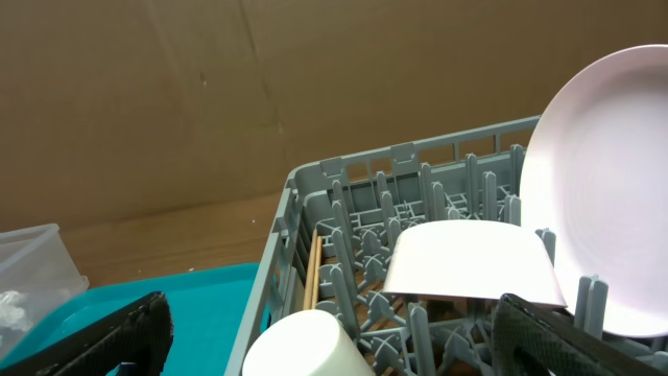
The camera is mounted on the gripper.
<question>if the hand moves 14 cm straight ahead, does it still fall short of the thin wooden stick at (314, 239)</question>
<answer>yes</answer>
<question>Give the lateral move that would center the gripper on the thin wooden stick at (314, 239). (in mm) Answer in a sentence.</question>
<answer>In the left-right direction, the thin wooden stick at (314, 239) is displaced from the claw by 22 mm to the left.</answer>
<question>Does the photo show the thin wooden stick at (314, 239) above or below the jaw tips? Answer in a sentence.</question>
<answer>The thin wooden stick at (314, 239) appears above the jaw tips in the photo.</answer>
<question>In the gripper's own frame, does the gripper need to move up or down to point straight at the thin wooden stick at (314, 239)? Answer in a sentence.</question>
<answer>To aim directly at the thin wooden stick at (314, 239), the end effector must shift, in its own frame, down.</answer>
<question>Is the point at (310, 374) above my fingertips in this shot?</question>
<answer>No.</answer>
